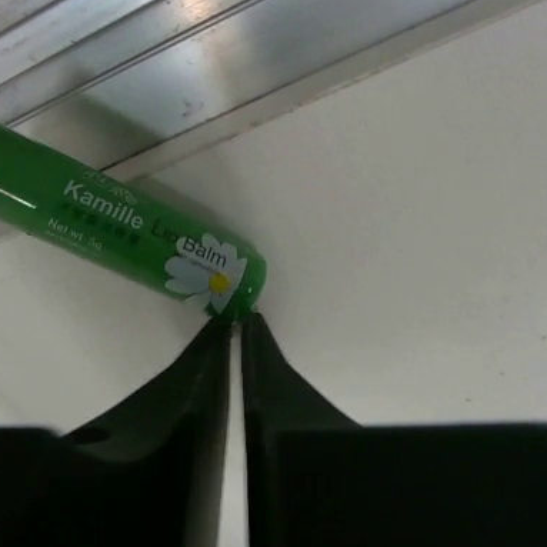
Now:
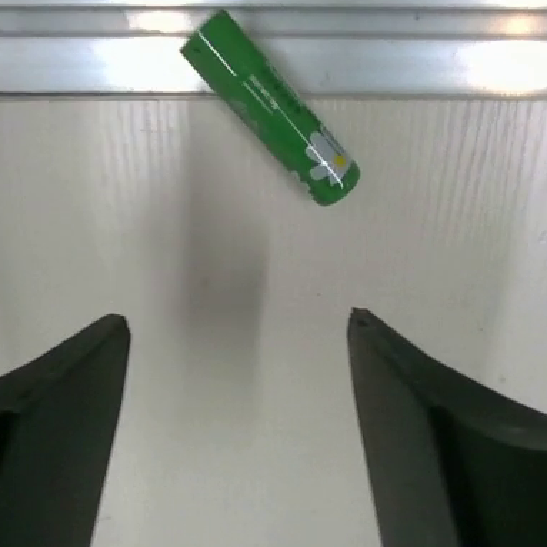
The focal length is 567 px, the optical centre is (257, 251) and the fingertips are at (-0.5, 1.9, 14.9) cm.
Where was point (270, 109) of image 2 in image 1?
[94, 251]
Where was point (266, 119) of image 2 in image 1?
[98, 259]
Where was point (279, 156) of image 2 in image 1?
[147, 283]
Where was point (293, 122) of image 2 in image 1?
[132, 259]
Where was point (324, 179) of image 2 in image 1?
[207, 308]
